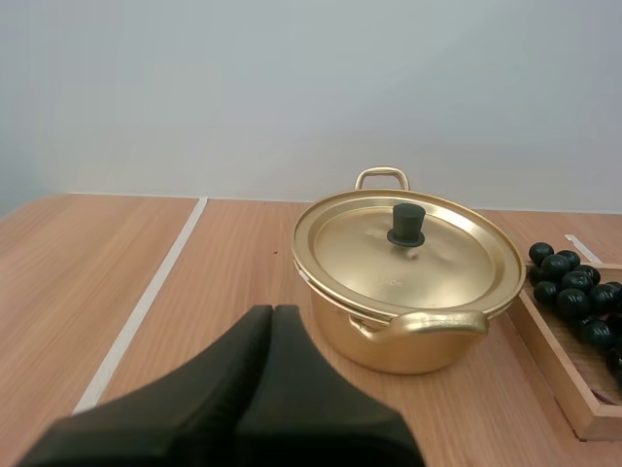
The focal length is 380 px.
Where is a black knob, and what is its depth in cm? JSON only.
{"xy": [407, 224], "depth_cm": 27.2}
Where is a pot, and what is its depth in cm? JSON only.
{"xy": [389, 342], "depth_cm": 23.1}
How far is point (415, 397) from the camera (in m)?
0.258
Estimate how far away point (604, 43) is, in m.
0.395
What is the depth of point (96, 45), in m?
0.404
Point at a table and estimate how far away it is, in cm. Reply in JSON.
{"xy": [98, 253], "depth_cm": 38.7}
